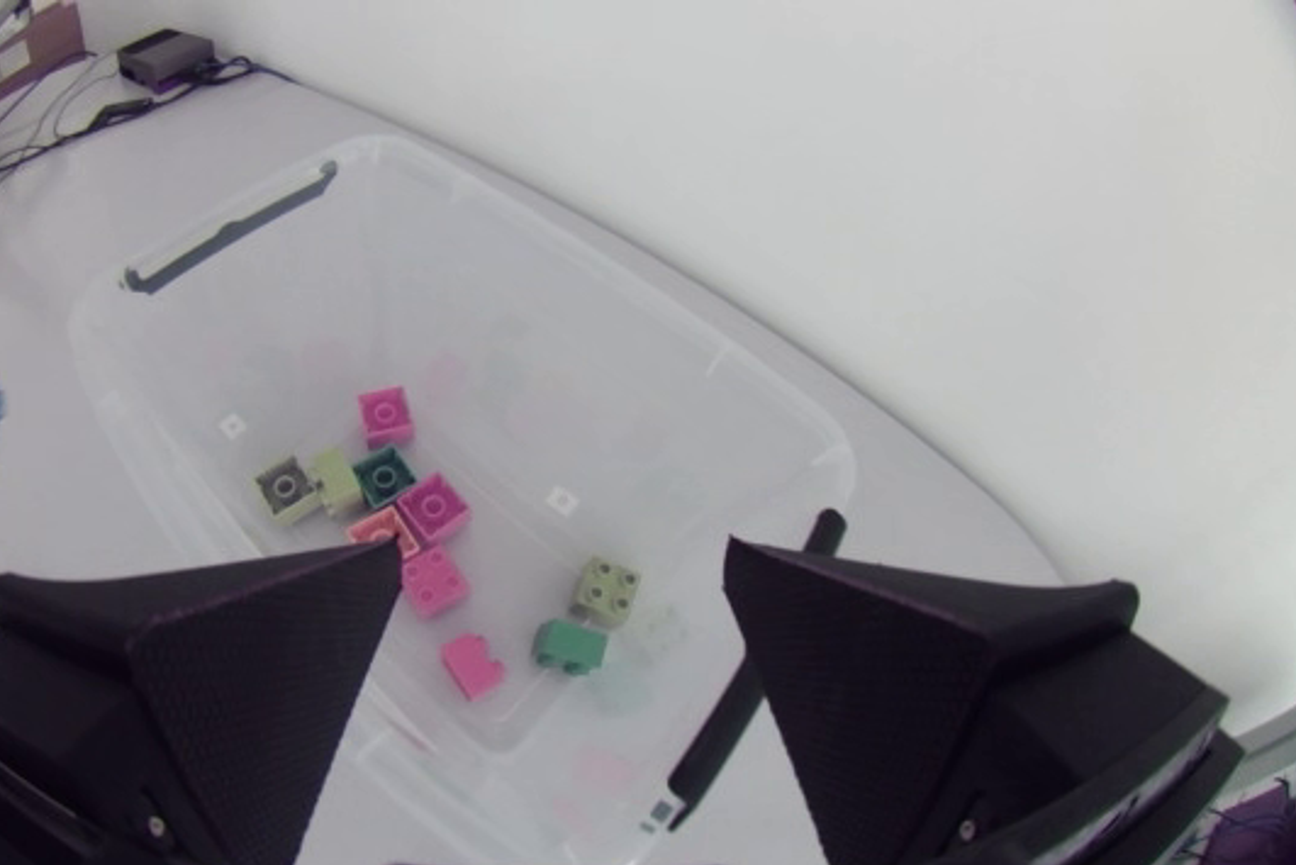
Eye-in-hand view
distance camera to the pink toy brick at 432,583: 28.8 cm
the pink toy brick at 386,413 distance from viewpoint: 34.0 cm
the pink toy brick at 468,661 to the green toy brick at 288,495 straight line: 14.0 cm
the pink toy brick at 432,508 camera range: 31.2 cm
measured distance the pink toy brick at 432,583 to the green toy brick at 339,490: 7.4 cm
